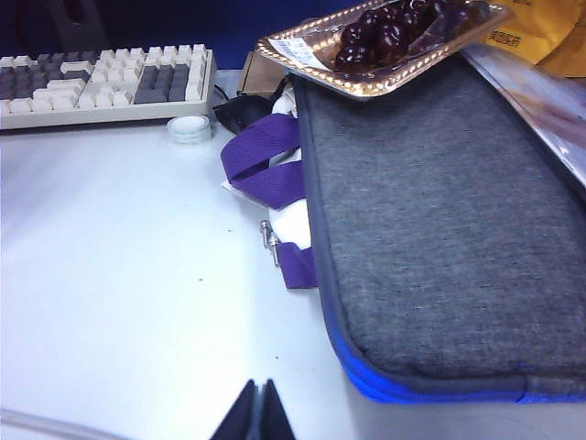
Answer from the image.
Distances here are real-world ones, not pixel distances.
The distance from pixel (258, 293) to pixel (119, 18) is 51.4 centimeters.
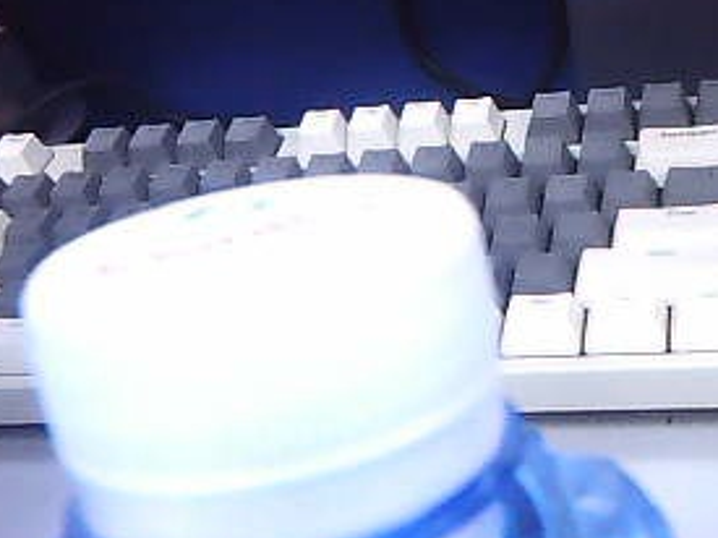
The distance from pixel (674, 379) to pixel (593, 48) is 18.7 centimeters.
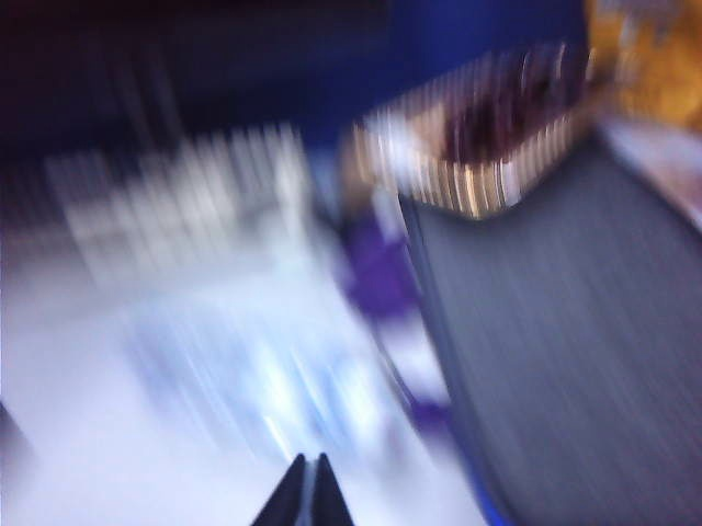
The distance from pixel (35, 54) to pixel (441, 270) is 48.1 centimeters.
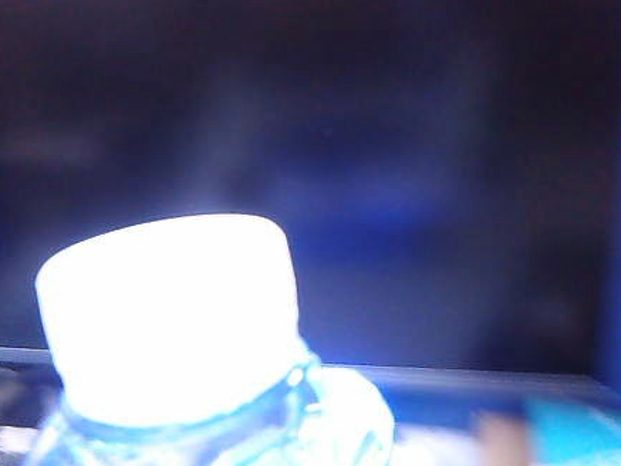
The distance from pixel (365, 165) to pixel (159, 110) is 14.0 centimeters.
